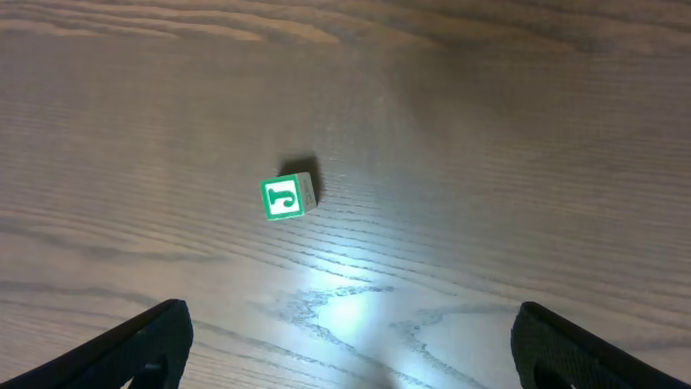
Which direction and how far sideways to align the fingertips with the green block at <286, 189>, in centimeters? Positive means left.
4
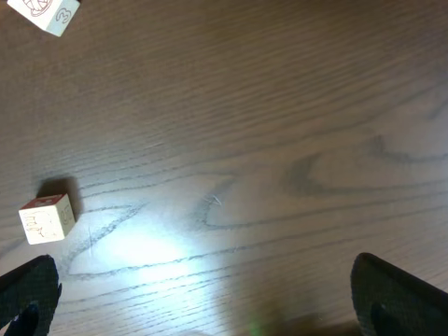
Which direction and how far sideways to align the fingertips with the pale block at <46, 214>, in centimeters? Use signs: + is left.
12
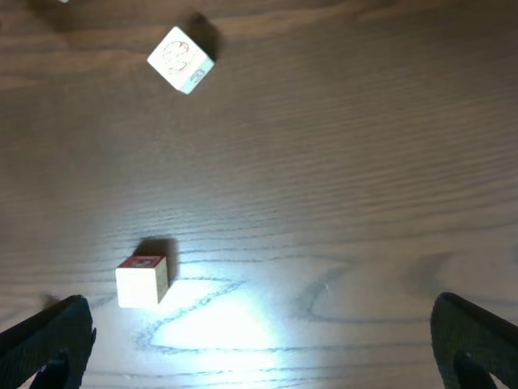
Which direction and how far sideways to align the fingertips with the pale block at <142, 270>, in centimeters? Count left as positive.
8
